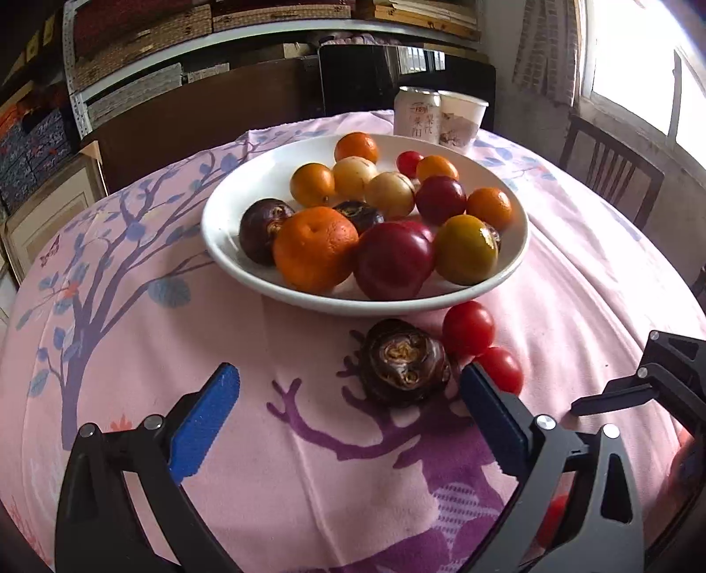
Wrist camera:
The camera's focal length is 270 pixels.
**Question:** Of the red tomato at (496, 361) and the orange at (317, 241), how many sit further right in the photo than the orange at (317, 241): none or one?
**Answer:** One.

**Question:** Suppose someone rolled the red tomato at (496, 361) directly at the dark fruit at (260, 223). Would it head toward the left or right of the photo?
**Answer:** Left.

